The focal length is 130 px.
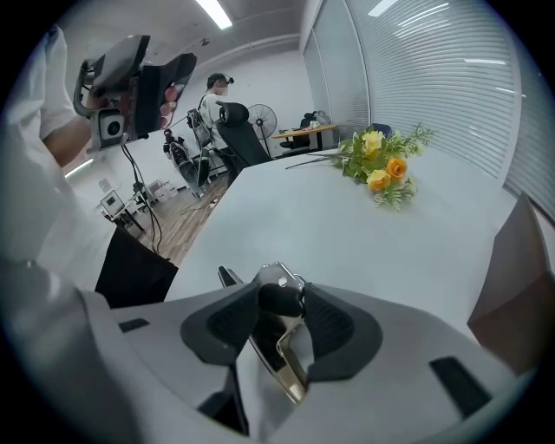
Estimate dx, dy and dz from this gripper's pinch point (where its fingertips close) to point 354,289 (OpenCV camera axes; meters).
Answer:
(0.082, 0.017, 0.010)

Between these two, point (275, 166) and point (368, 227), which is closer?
point (368, 227)

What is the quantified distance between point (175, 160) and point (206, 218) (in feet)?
6.107

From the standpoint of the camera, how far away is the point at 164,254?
1471 mm

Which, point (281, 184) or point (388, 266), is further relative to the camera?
point (281, 184)

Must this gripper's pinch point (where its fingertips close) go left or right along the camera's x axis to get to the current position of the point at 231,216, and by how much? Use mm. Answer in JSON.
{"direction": "left", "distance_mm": 104}

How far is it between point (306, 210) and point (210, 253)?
0.185m

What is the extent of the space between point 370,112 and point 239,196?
4.469 feet

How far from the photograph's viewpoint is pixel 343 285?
122 mm

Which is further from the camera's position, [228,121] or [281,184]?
[228,121]

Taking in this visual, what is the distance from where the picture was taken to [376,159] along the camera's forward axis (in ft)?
0.664

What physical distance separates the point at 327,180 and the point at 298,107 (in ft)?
11.287

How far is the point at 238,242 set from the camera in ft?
0.694

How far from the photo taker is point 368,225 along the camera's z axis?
171mm

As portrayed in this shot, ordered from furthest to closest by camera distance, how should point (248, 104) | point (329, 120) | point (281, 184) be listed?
point (248, 104) → point (329, 120) → point (281, 184)

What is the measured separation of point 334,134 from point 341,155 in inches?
87.39

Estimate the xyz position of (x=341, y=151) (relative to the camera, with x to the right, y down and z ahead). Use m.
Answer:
(0.158, -0.184, 0.306)

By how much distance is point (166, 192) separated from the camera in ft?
10.576

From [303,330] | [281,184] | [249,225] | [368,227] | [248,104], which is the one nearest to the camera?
[303,330]

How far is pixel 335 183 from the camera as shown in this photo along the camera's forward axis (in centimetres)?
28.3

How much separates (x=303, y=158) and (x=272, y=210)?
1.122 ft

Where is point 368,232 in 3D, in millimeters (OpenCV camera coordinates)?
(120, 16, 163)

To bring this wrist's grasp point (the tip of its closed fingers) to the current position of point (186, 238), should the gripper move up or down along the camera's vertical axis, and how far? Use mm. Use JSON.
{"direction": "down", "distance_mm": 200}

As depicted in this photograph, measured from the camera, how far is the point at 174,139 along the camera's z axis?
8.084 ft

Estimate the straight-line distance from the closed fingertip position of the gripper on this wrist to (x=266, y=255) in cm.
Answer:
7.3

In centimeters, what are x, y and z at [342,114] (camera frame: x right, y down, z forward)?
(82.0, -141.4, 137.1)

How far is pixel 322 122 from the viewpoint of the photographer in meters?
2.337
